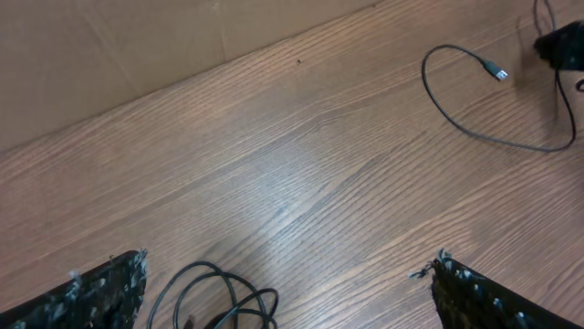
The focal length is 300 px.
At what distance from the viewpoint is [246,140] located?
1.495 feet

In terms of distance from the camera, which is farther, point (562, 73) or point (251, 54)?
point (562, 73)

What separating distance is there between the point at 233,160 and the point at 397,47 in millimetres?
355

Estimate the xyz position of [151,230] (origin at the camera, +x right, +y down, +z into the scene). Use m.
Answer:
(-0.195, 0.090, 0.405)

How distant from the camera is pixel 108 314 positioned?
80 millimetres

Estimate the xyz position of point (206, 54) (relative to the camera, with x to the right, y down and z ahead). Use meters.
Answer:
(-0.133, -0.170, 0.455)

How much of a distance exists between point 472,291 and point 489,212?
46.1 cm

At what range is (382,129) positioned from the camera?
481mm

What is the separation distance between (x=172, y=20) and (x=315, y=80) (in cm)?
23.0

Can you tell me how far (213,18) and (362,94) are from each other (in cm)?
25.7

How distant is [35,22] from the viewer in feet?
0.978

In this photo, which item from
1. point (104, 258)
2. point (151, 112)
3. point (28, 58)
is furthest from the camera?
point (151, 112)

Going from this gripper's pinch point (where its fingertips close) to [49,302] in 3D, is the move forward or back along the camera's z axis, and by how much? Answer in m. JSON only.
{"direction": "back", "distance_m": 0.034}

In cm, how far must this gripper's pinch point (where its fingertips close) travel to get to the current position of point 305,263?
33.1

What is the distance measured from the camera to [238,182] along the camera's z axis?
1.428 ft

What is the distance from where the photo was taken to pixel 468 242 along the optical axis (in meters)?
0.439

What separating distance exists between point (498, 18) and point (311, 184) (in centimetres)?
50.9

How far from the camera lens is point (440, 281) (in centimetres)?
9.2

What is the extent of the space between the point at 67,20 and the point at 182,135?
0.623 ft

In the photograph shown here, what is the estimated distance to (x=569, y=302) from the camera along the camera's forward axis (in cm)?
42.7

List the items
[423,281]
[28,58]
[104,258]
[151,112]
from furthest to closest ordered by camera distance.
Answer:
[151,112], [423,281], [104,258], [28,58]

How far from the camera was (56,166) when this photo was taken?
1.374 ft

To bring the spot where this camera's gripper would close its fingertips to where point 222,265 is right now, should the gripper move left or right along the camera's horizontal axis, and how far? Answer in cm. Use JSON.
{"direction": "left", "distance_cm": 9.5}

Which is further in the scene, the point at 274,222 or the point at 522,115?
the point at 522,115

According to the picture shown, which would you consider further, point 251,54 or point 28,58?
point 251,54

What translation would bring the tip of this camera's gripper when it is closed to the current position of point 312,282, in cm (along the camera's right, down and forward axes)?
(2.7, 12.7, 30.8)

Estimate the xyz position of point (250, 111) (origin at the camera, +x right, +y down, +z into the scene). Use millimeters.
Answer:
(-68, -85, 470)
